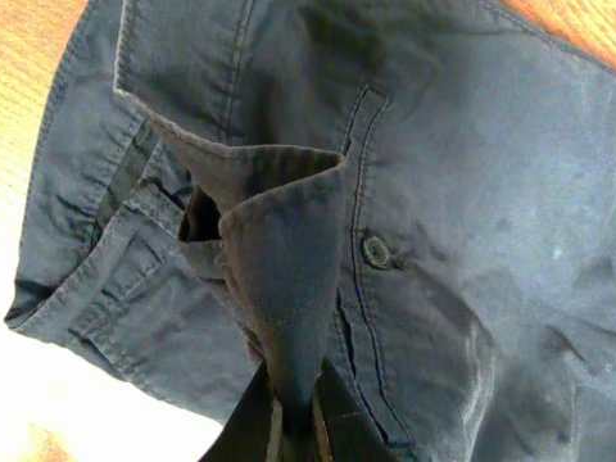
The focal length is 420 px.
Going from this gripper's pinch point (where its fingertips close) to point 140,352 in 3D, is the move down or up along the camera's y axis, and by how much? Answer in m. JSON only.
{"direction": "down", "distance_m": 0.026}

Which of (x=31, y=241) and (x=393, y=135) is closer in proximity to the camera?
(x=31, y=241)

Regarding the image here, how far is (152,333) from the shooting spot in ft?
0.659

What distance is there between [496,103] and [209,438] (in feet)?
0.772

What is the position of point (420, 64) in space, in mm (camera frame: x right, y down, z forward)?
(56, -83, 209)

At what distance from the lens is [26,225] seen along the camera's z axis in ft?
0.582

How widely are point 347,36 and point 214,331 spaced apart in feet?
0.515

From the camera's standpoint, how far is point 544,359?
0.265 m

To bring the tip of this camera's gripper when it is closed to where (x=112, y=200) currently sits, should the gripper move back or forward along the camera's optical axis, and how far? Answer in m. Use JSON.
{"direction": "forward", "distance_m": 0.088}

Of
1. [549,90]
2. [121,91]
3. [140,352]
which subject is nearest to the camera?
[121,91]

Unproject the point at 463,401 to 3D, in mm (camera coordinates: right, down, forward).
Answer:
(94, 103, 253)

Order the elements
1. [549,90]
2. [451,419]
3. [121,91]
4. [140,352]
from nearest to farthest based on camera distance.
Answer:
[121,91]
[140,352]
[549,90]
[451,419]

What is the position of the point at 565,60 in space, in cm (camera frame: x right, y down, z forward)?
(13.8, -9.1, 22.6)

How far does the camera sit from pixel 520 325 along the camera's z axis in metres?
0.256

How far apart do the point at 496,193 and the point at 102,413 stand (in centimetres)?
23.8

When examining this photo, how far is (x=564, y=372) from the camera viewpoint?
0.270m

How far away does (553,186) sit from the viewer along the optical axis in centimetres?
24.2

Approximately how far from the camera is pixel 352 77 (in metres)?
0.202

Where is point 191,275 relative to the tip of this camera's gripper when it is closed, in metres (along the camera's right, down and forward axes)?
(-0.053, -0.012, 0.105)

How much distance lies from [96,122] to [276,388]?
0.495ft

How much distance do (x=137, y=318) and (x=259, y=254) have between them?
0.124 metres

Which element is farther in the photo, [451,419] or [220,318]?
[451,419]

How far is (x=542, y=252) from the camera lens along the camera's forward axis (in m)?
0.248

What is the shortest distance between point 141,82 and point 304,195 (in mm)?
118

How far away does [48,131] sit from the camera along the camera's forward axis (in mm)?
173

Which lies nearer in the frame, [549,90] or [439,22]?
[439,22]

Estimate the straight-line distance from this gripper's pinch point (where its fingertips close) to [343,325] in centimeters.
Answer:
13.3
